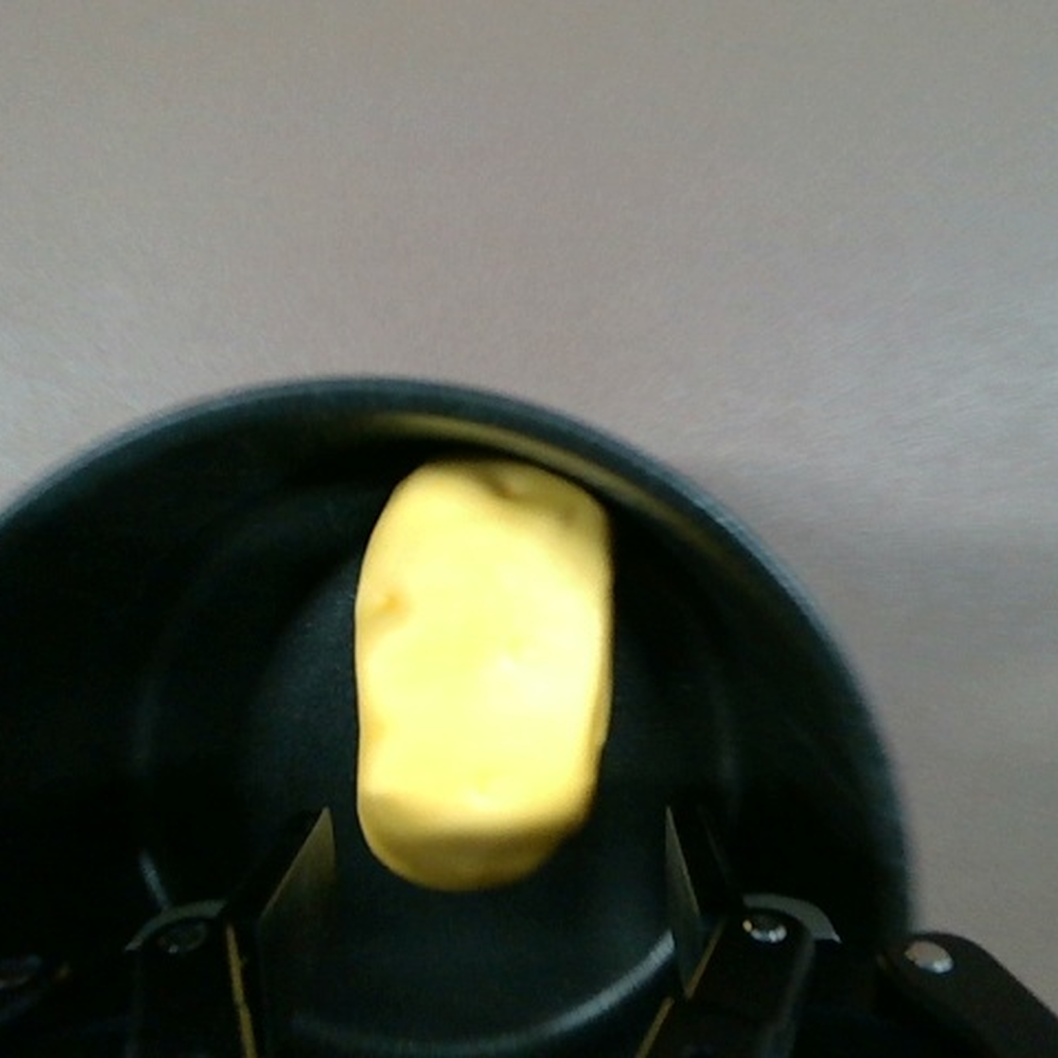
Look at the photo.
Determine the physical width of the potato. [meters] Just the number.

0.049

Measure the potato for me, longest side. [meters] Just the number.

0.083

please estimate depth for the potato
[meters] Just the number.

0.163

